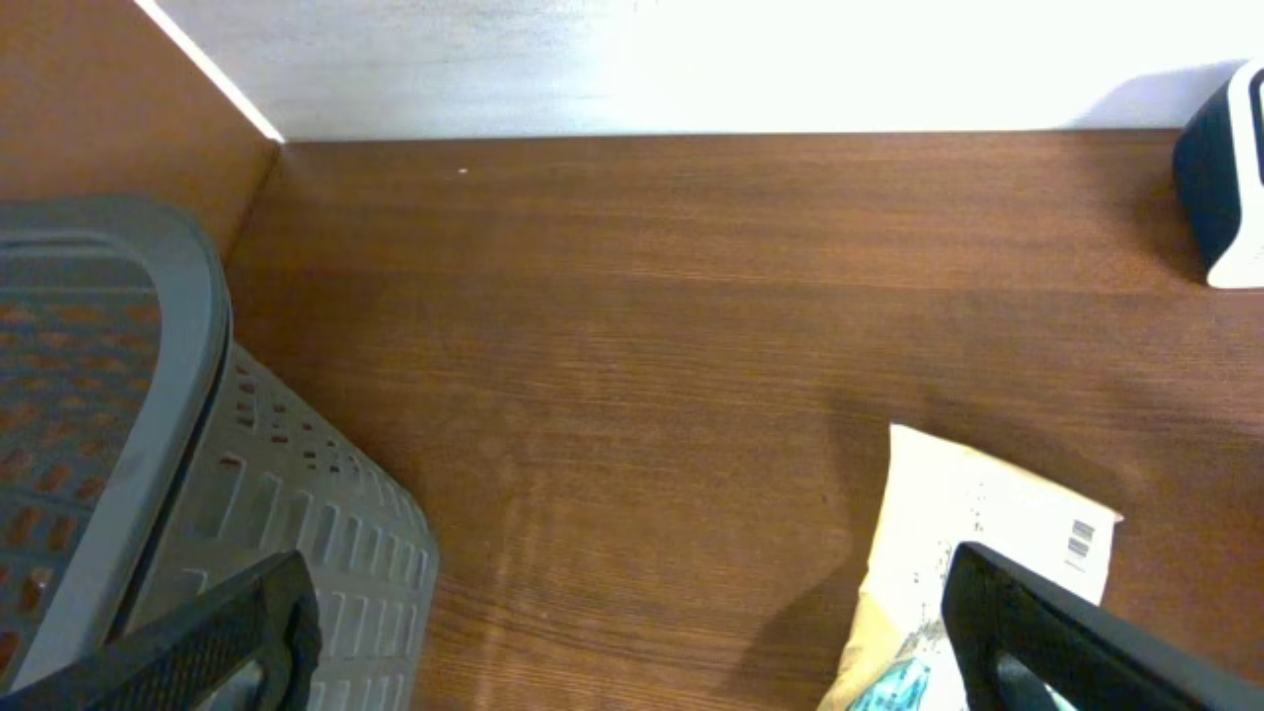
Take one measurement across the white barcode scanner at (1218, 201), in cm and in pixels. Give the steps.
Real size: about 13.1 cm
Endpoints: (1218, 91), (1218, 287)
Size in pixels = 287 - 91 = 196 px
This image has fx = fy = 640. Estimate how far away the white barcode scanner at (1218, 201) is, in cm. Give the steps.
Depth = focal length * real size / size in pixels = 640 * 13.1 / 196 = 42.8 cm
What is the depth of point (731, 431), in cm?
44.3
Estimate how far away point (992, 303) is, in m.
0.449
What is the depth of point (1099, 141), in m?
0.490
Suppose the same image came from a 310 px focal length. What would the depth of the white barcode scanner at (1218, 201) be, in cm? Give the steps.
Depth = focal length * real size / size in pixels = 310 * 13.1 / 196 = 20.7 cm
